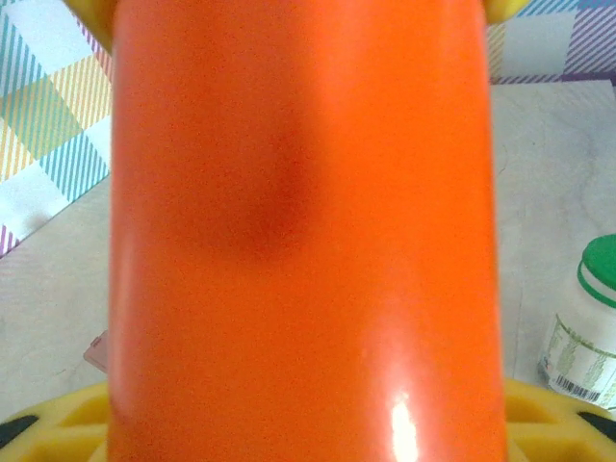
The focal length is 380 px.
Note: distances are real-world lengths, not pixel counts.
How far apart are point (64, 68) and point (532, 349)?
26.73 inches

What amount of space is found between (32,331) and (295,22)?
457 millimetres

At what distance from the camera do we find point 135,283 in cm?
5.1

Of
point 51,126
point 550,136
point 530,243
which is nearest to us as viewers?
point 530,243

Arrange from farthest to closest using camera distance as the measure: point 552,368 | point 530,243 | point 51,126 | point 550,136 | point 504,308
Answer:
1. point 51,126
2. point 550,136
3. point 530,243
4. point 504,308
5. point 552,368

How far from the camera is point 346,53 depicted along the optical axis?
46mm

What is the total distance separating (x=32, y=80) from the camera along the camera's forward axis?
52.3cm

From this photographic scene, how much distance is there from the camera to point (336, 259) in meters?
0.05

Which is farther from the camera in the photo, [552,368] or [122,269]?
[552,368]

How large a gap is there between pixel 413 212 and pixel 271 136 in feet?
0.07

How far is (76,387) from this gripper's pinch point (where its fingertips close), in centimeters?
31.6

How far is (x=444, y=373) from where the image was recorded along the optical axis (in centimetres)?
4.7

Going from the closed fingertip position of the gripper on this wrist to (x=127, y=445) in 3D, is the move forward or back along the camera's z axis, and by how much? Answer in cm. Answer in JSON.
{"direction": "back", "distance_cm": 4.1}

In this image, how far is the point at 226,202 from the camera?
4.7cm

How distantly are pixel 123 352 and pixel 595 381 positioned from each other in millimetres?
250

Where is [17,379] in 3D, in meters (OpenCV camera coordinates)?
(-0.260, 0.135, 0.342)

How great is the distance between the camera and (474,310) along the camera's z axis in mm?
50

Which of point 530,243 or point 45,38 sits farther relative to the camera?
point 45,38

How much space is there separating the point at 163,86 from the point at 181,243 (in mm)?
21

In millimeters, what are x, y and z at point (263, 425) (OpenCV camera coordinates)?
(-5, 23, 46)

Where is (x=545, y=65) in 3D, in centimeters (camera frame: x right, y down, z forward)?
(37.9, -26.0, 58.3)

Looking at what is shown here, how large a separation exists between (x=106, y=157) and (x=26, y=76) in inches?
6.08

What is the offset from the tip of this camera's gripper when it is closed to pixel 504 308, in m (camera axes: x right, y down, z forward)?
(0.156, 0.024, 0.197)

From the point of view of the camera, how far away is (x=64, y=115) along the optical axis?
565 millimetres

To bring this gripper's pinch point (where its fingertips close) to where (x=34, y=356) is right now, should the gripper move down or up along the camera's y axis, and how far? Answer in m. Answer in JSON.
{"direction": "down", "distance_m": 0.084}

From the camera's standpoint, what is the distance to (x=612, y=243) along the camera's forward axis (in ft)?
0.60

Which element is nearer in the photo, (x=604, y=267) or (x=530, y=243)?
(x=604, y=267)
